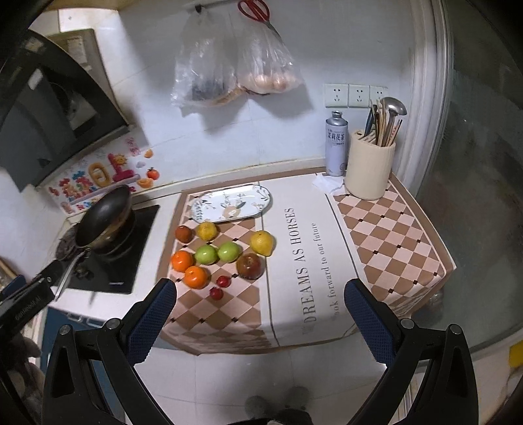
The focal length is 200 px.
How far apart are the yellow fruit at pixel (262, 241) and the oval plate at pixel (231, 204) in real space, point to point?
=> 23.6 centimetres.
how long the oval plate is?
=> 28.0 centimetres.
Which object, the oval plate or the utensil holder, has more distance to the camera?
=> The oval plate.
